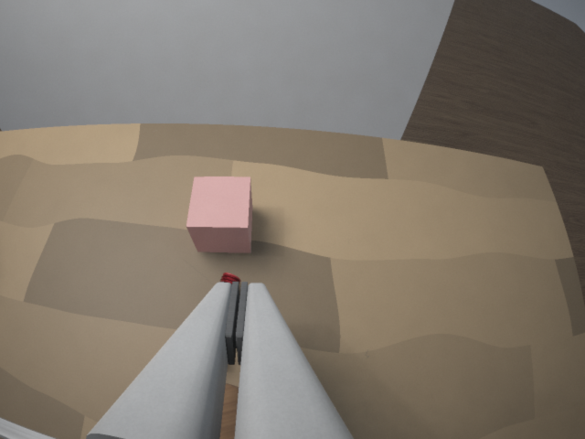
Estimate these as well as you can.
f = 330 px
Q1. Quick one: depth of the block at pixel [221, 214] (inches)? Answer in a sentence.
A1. Relative to the camera, the block at pixel [221, 214] sits at a depth of 6.0 in.

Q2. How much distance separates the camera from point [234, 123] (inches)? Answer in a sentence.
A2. The distance between the lens and point [234, 123] is 25.5 in.

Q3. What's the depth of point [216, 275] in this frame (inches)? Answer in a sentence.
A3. Relative to the camera, point [216, 275] sits at a depth of 6.6 in.

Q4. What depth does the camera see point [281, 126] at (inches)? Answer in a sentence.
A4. The depth of point [281, 126] is 25.7 in.

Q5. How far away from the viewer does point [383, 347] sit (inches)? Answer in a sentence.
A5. Point [383, 347] sits 6.1 in from the camera.

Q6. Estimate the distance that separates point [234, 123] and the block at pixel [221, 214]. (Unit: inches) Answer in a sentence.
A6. Point [234, 123] and the block at pixel [221, 214] sit about 21.2 in from each other.

